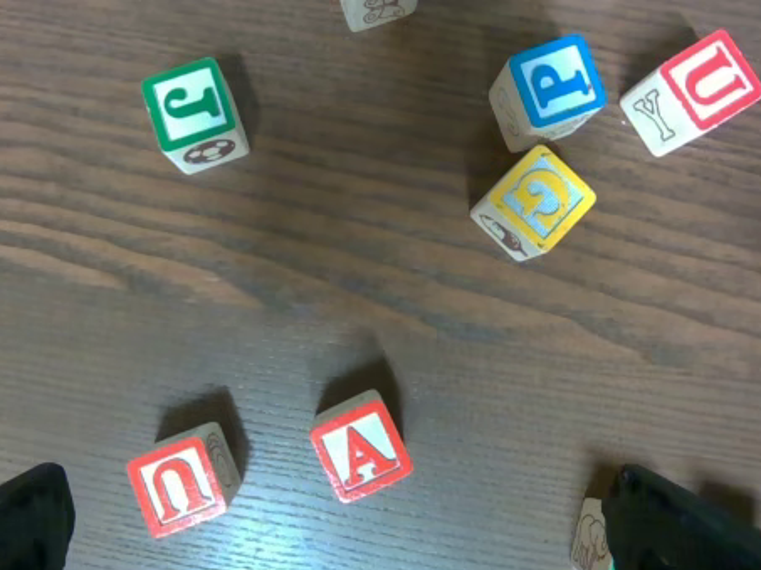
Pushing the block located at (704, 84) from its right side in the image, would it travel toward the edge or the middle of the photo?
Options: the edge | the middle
the middle
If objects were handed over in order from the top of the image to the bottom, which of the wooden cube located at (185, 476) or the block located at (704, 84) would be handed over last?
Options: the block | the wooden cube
the wooden cube
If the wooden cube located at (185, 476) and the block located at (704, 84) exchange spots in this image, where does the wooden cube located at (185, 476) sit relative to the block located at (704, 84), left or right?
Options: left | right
right
